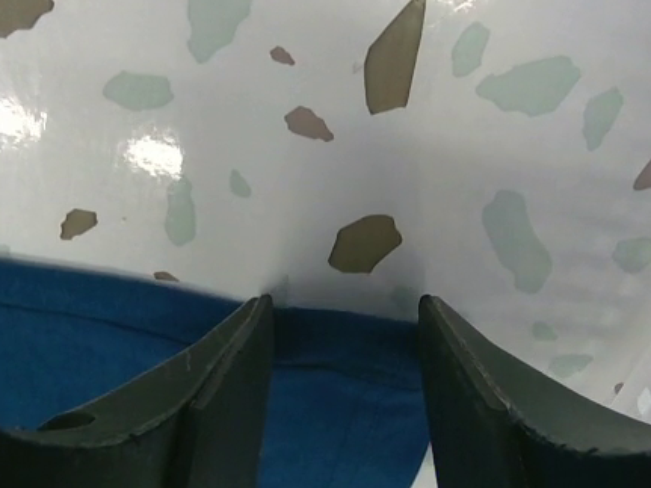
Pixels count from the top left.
1. What's the depth of the point at <340, 100> in this frame? No need to be exact.
128 millimeters
2. What depth does the camera see the point at <68, 67> at? No need to be exact.
122 millimeters
3. How far would I have to move to get from the point at <79, 389> to the point at <565, 121> in a straight line? No need to be exact.
141 millimeters
4. Is the point at <592, 432> nearer the camera than the point at <139, 207>, or is it the reverse?
the point at <592, 432>
